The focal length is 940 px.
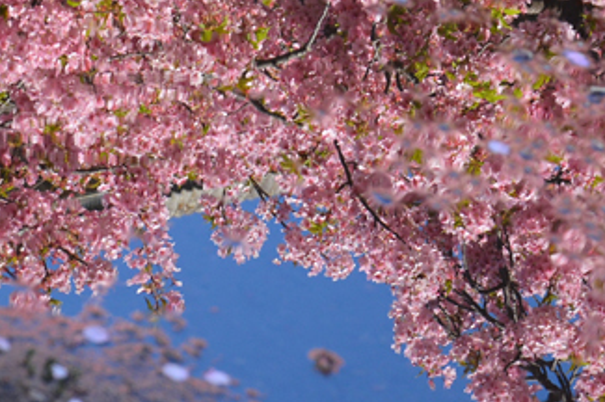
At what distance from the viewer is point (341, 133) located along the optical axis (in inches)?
186

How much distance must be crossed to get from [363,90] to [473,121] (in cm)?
63

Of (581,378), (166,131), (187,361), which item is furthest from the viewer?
(166,131)

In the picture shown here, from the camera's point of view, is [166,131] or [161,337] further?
[166,131]

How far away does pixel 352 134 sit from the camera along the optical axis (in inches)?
185

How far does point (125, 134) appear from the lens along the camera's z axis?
4.89m

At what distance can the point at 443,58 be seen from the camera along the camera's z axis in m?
4.70

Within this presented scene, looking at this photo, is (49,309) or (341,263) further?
(341,263)

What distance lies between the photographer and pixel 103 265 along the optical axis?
429cm

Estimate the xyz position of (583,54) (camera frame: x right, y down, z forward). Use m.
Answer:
(1.37, -0.71, 4.47)

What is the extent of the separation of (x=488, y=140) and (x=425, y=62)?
0.62 m

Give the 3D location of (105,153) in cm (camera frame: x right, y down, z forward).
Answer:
(-100, -24, 492)

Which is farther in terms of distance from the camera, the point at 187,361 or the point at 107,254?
the point at 107,254

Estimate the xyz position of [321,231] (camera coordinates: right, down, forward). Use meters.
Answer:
(0.10, 0.15, 4.69)

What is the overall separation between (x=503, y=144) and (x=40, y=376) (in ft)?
7.39

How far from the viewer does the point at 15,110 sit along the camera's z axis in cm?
489

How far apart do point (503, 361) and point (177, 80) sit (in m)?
2.16

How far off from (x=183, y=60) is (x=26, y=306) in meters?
1.87

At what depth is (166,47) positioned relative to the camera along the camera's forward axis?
491 centimetres

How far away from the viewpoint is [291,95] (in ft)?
16.2

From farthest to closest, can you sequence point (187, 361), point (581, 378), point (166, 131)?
point (166, 131) > point (581, 378) > point (187, 361)

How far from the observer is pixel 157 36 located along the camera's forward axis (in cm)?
491

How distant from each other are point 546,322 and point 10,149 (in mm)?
2812
